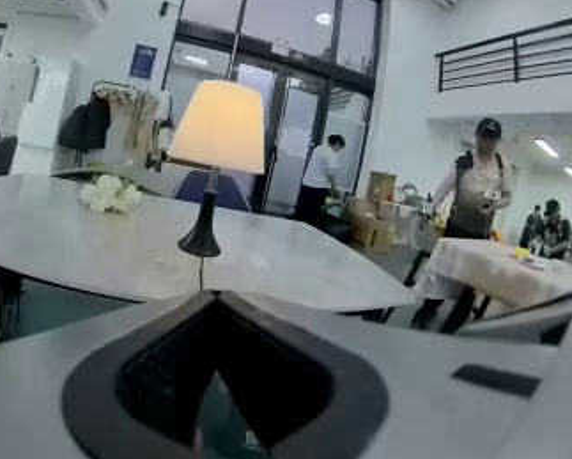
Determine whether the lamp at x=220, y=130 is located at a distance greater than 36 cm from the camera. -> Yes
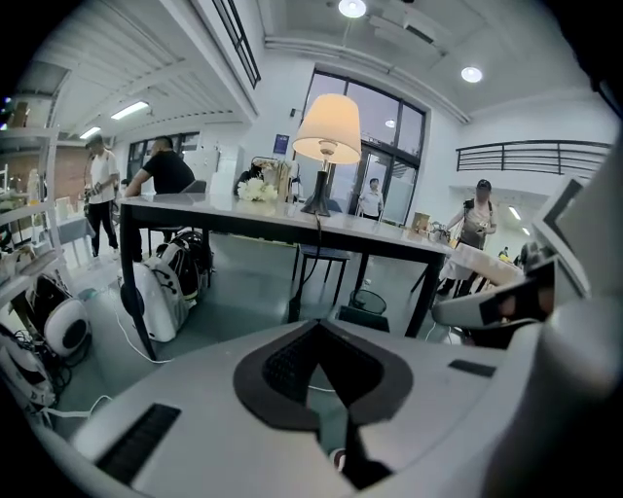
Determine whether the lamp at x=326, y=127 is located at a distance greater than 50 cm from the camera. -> No
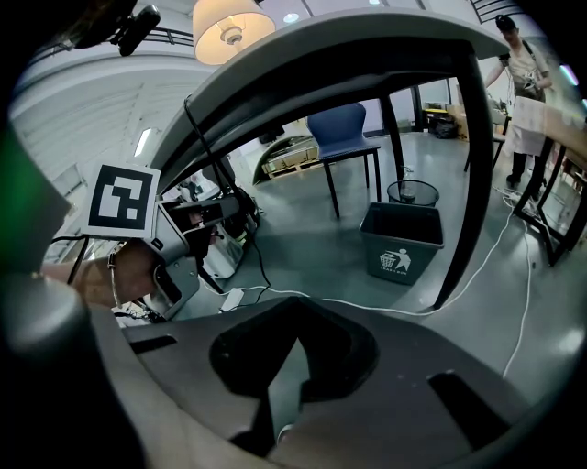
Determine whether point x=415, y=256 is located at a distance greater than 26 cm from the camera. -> Yes
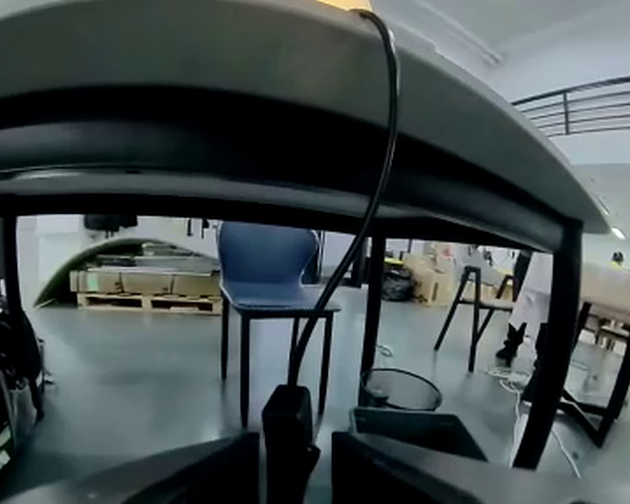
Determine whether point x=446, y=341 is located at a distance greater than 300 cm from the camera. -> No
